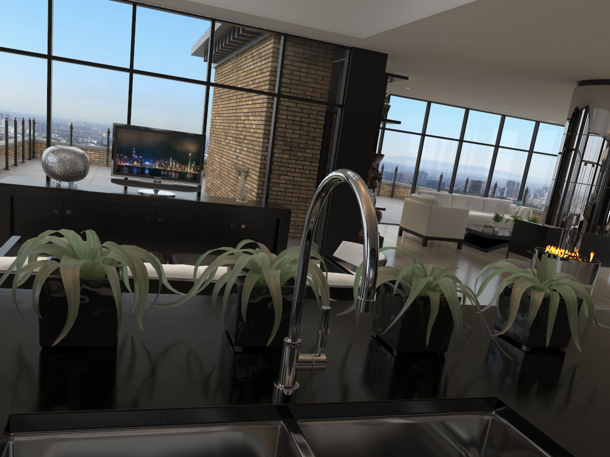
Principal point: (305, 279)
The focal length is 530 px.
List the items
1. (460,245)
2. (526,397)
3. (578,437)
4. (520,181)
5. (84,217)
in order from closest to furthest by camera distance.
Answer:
1. (578,437)
2. (526,397)
3. (84,217)
4. (460,245)
5. (520,181)

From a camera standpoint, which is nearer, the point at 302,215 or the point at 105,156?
the point at 105,156

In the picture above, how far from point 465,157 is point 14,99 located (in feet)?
30.7

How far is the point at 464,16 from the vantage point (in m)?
4.49

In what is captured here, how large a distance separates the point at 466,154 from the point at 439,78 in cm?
426

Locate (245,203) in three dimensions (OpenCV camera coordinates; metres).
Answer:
(-0.70, -0.89, 6.17)

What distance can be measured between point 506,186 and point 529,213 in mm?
1073

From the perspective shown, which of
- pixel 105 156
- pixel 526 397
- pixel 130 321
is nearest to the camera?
pixel 526 397

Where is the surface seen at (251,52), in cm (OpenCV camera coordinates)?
(-64, -270, 625)

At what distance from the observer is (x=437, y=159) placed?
1184 centimetres

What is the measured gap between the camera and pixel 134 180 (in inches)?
228

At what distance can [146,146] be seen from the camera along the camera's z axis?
573 centimetres

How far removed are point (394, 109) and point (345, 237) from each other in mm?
5211

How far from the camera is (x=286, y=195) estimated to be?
687cm

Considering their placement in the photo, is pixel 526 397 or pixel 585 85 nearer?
pixel 526 397

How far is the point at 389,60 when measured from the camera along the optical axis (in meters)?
7.15

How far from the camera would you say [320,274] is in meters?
1.10

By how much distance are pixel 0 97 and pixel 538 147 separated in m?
11.3

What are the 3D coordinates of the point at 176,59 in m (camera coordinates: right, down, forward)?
(-1.47, -2.51, 6.03)

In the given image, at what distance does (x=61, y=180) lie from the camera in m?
5.48

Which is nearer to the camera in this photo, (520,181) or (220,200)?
(220,200)

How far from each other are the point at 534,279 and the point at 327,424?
76 cm

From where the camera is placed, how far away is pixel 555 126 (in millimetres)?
12561
